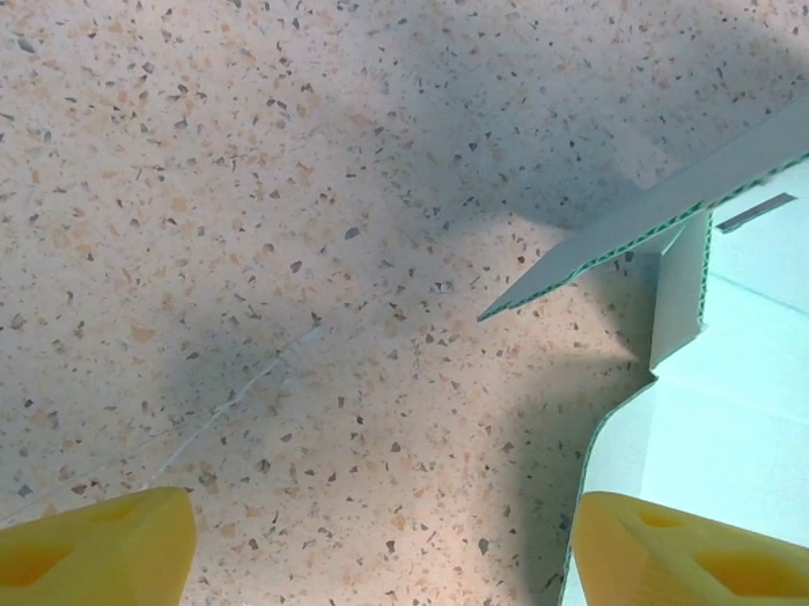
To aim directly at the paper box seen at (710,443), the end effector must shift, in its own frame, down.
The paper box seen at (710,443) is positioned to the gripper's right.
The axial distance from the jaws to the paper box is 7.1 centimeters.
